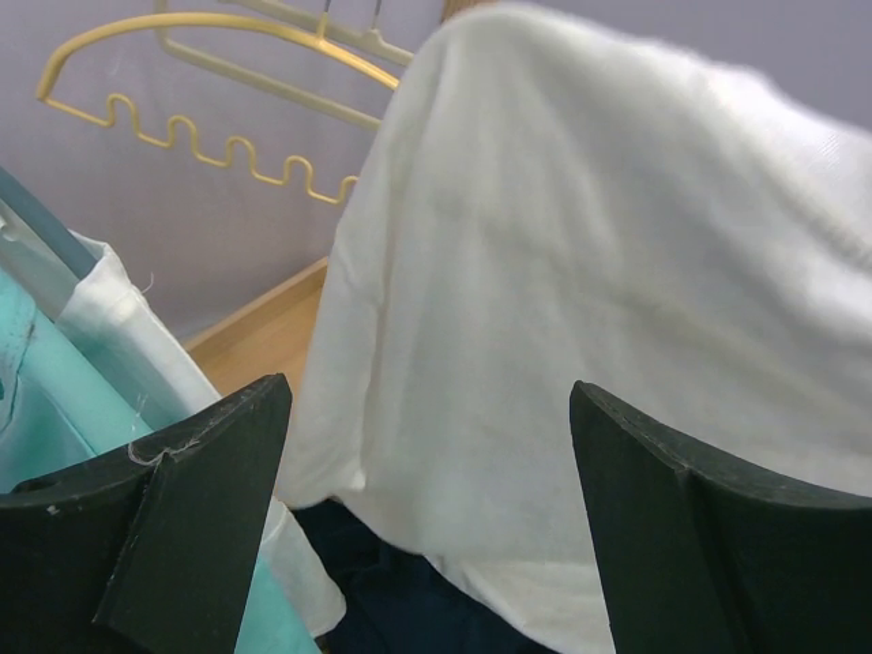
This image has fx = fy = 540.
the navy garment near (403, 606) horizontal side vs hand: left
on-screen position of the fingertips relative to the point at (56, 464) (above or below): above
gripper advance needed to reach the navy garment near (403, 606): 14 mm
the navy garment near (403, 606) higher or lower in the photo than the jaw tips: lower
